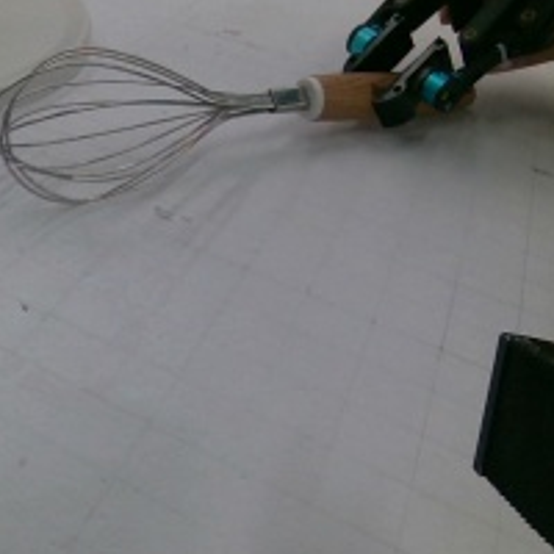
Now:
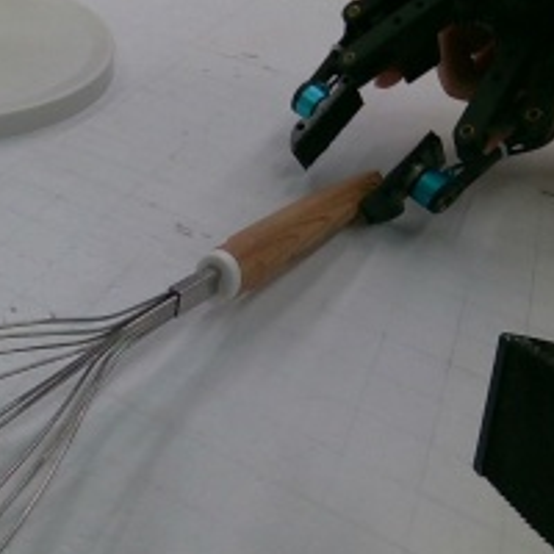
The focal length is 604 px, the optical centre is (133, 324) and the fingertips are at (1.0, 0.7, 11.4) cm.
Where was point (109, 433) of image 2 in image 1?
[82, 431]
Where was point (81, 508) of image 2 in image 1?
[52, 512]
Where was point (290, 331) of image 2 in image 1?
[275, 318]
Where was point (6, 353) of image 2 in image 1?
out of view
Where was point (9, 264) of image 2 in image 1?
out of view
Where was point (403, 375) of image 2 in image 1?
[394, 362]
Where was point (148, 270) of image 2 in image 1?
[125, 256]
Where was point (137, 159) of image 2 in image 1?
[114, 140]
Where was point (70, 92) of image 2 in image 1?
[44, 71]
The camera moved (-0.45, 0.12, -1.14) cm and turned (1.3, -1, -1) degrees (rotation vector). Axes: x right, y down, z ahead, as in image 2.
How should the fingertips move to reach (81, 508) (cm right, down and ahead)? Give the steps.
Match in image 1: (52, 512)
Lens distortion: small
With the camera's turn undone = (52, 512) rotated by (-1.3, 1, 1) degrees = (59, 525)
Shift in x = 59 - 81 = -22 px
Pixels from centre = 59 - 133 = -74 px
Depth = (focal length × move right - pixels from centre × move ahead) / shift = (604 × (-0.45) - (-74) × (-1.14)) / (-22) = (-271.8 - 84.36) / (-22) = -356.16 / (-22) = 16.2 cm
Right of the camera = (x - centre x) × depth / focal length = (81 - 133) × 16.2 / 604 = -1.4 cm
Down from the camera = (y - centre y) × depth / focal length = (508 - 324) × 16.2 / 604 = 4.9 cm
Offset = (right, down, depth) - fingertips = (-1.4, 4.9, 16.2) - (1.0, 0.7, 11.4) = (-2.4, 4.2, 4.8) cm
Between the fingers? no
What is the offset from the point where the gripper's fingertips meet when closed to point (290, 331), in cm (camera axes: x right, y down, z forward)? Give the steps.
Match in image 1: (275, 318)
Lens distortion: small
With the camera's turn undone = (275, 318) rotated by (-1.3, 1, 1) degrees = (286, 334)
Shift in x = 286 - 290 = -4 px, too small to triangulate
Depth by eye ≈ 22.1 cm
Right of the camera = (x - centre x) × depth / focal length = (290 - 133) × 22.1 / 604 = 5.7 cm
Down from the camera = (y - centre y) × depth / focal length = (331 - 324) × 22.1 / 604 = 0.3 cm
Offset = (right, down, depth) - fingertips = (5.7, 0.3, 22.1) - (1.0, 0.7, 11.4) = (4.7, -0.4, 10.7) cm
Between the fingers? no
